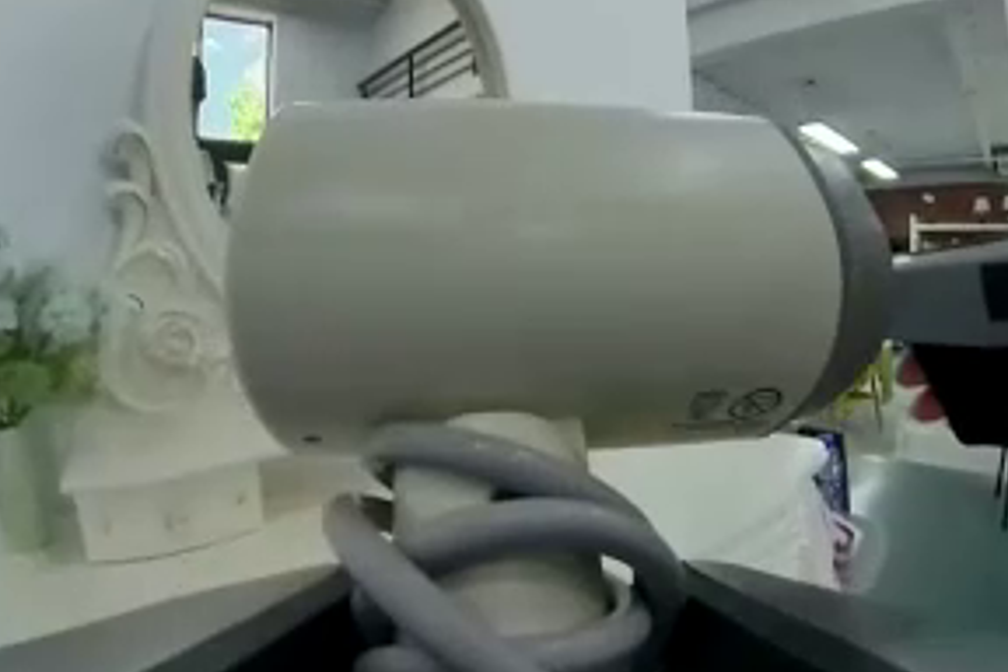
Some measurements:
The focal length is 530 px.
Q: Could a parallel gripper set to 8.9 centimeters close around the barrel at [554, 274]?
A: Yep
